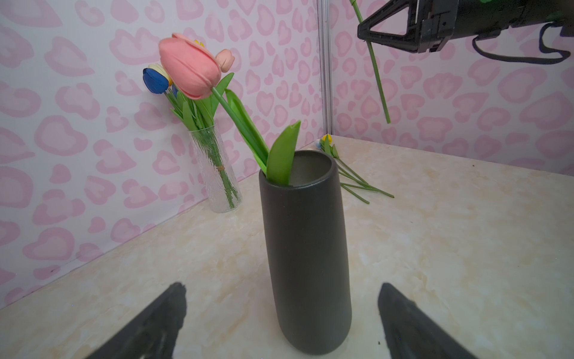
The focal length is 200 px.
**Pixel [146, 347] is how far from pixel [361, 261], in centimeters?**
Around 33 centimeters.

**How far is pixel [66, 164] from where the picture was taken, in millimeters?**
I'd say 408 millimeters.

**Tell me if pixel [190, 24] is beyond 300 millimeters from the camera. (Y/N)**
Y

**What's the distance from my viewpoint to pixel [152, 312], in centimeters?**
Somewhere near 7 centimeters.

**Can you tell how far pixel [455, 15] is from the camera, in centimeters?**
It's 20 centimeters away.

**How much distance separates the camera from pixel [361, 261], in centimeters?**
Roughly 33 centimeters from the viewpoint.

